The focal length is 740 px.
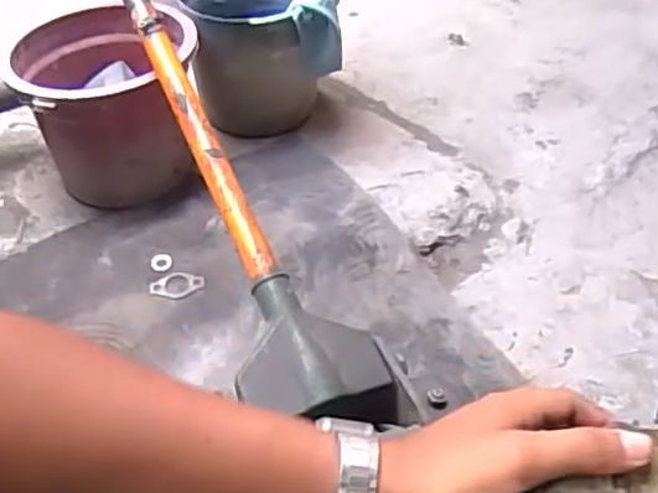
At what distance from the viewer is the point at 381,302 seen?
100.6cm

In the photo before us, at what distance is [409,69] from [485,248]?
0.513m

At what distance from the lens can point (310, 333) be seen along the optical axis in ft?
2.409

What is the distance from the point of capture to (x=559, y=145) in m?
1.269

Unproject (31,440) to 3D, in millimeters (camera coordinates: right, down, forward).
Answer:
(-131, 85, 313)

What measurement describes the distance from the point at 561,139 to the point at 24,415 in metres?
1.128

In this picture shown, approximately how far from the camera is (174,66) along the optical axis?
0.903 m

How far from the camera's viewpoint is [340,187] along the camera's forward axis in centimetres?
109.4

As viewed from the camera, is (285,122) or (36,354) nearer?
(36,354)

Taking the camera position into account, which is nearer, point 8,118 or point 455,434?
point 455,434

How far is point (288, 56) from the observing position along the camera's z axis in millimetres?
1127

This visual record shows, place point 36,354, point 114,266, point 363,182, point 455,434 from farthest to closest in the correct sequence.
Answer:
point 363,182
point 114,266
point 455,434
point 36,354

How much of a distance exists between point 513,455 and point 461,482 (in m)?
0.027

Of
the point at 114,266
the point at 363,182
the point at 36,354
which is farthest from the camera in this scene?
the point at 363,182

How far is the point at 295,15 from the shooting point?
107.1cm

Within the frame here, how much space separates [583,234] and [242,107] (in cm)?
56.4

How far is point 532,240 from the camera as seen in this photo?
1.104 meters

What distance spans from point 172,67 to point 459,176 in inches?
19.39

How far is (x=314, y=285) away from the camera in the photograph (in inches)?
39.67

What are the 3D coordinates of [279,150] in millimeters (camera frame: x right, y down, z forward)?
(-80, -152, 1175)

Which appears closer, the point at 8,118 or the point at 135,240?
the point at 135,240

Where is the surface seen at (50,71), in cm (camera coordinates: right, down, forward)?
(-43.0, -27.1, 111.8)

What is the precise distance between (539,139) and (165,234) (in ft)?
2.137
